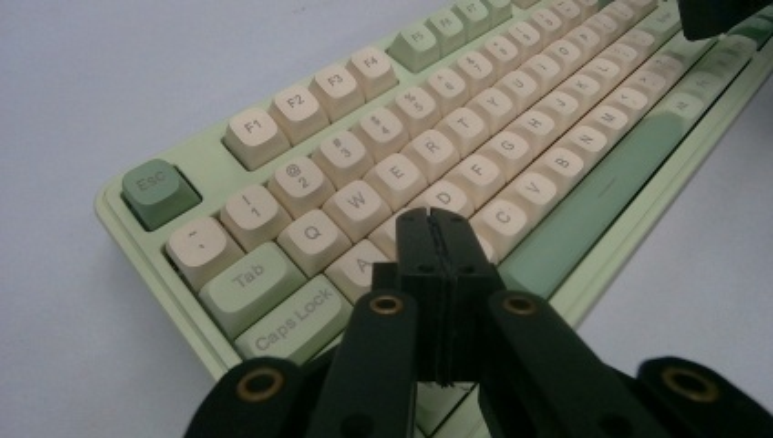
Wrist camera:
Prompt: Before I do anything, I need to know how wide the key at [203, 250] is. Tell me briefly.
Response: Somewhere near 17 mm.

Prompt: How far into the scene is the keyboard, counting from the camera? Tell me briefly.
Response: Estimated at 165 mm.

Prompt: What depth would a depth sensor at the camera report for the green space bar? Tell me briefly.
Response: Roughly 129 mm from the viewpoint.

